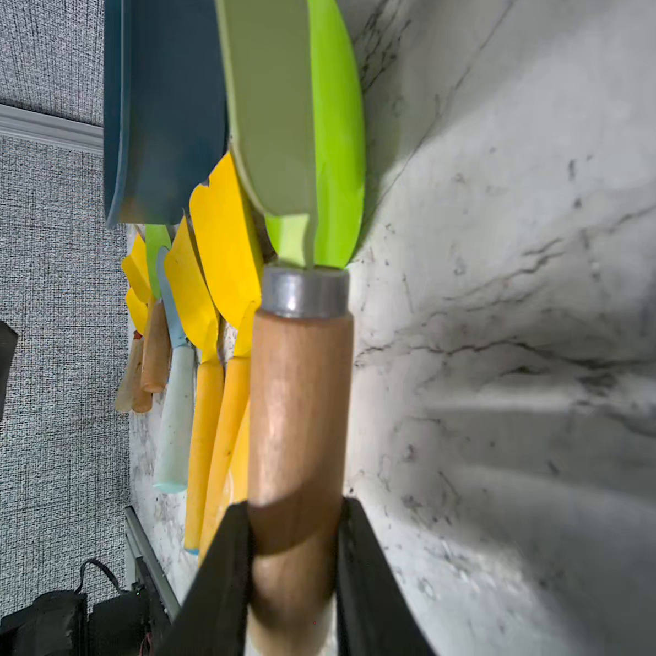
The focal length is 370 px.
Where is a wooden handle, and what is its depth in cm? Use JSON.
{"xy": [302, 349], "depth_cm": 7.1}
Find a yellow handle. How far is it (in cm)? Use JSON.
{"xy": [210, 372], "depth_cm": 24.8}
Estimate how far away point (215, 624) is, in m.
0.060
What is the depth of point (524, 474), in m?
0.082
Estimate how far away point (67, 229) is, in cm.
80.0
